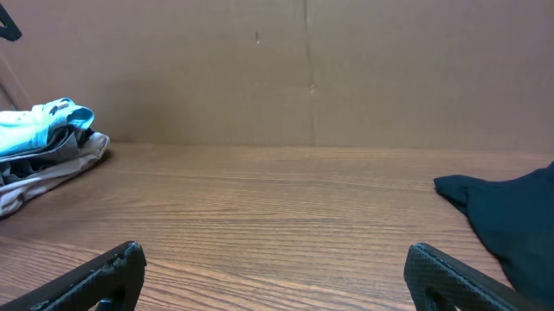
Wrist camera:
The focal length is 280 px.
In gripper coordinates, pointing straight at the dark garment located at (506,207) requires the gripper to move down.
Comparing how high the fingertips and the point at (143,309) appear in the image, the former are higher.
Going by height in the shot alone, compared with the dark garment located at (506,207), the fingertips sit lower.
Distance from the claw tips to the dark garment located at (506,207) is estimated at 39 cm.
